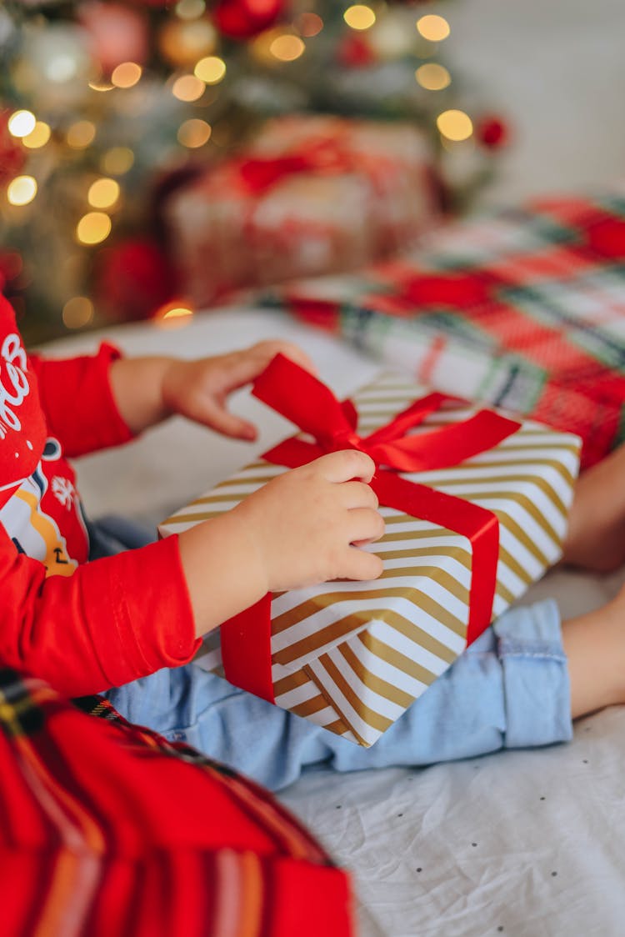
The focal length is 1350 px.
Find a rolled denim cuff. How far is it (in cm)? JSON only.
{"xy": [522, 673], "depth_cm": 89.6}
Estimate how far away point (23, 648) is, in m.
0.798
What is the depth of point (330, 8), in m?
1.859
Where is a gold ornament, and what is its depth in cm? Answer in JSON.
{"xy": [187, 40], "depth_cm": 163.8}
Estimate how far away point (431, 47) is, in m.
1.982
